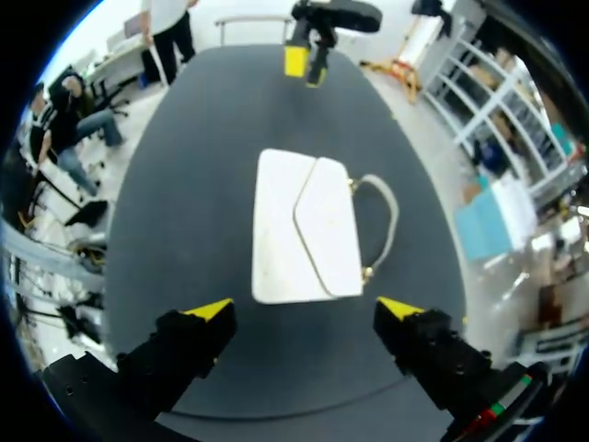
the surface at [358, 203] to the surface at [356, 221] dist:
0.036 metres
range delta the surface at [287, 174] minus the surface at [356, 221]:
-0.064 metres
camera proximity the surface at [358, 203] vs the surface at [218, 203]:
the surface at [218, 203]
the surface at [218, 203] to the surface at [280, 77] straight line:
0.442 metres
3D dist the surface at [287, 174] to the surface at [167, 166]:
0.238 metres
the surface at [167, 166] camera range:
0.286 metres
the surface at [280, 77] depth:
0.447 metres
